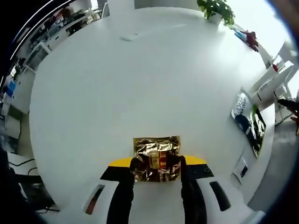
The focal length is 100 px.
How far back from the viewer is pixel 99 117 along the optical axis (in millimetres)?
145

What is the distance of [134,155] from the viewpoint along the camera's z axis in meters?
0.125

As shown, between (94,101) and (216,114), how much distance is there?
0.218 metres

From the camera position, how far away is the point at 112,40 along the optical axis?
0.238 metres

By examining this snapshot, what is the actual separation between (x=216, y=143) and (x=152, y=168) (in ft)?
0.355

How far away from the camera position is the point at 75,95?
0.528 ft

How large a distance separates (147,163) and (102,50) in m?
0.292

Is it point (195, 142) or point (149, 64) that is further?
point (149, 64)

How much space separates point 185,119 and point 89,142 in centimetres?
15.7

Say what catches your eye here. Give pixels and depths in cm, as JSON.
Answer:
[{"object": "white table", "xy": [140, 84], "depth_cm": 16.8}, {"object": "gold foil sachet", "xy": [157, 157], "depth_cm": 11.8}]

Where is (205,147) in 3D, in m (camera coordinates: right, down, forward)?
(0.084, 0.055, 0.129)

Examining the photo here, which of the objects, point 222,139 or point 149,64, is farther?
point 149,64

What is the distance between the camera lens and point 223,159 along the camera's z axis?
0.393ft

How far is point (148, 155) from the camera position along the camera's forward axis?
0.119 meters

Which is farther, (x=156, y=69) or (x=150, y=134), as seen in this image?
(x=156, y=69)

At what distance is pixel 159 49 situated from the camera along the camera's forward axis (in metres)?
0.210

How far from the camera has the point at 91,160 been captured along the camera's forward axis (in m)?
0.119

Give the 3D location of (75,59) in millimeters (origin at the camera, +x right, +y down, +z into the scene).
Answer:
(-246, -166, 211)
